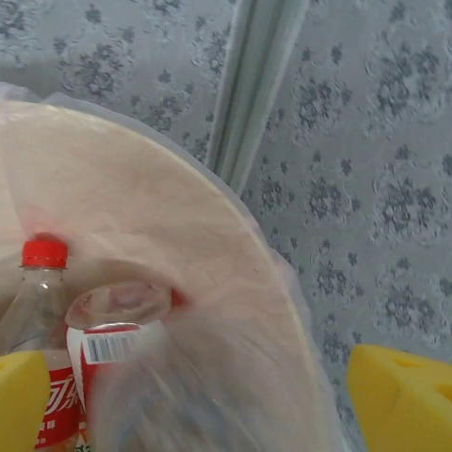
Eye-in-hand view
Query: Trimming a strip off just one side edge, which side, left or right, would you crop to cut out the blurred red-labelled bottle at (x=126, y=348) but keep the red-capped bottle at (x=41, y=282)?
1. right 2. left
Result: 1
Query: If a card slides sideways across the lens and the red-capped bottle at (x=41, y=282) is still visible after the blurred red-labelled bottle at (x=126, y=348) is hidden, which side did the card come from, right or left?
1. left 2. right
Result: 2
